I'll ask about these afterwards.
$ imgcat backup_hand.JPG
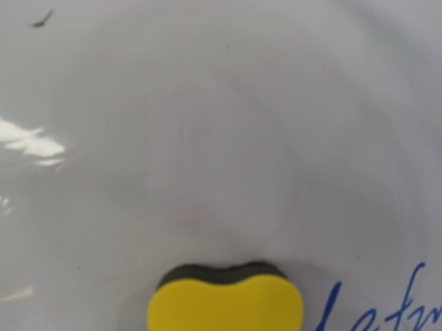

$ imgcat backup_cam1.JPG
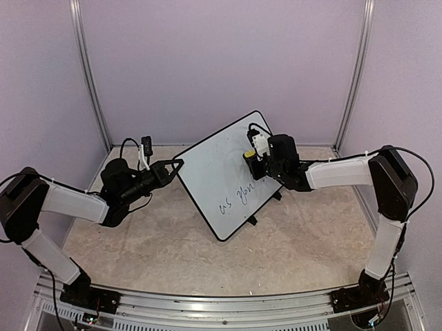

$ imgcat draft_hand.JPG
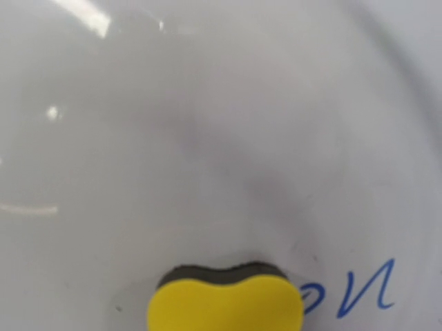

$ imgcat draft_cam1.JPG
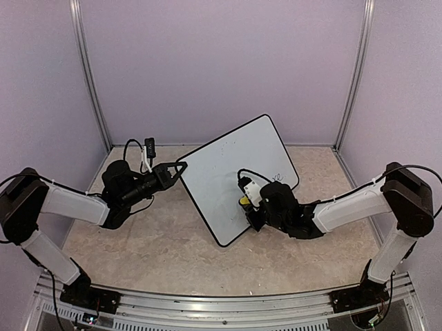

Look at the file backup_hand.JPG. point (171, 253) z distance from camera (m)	0.099
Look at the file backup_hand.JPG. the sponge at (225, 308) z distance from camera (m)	0.086
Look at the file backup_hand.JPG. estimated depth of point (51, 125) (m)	0.086
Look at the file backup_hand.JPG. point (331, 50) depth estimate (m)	0.101
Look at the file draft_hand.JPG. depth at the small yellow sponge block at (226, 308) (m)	0.093
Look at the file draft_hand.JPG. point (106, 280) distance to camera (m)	0.103
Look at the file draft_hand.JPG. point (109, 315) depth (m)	0.104
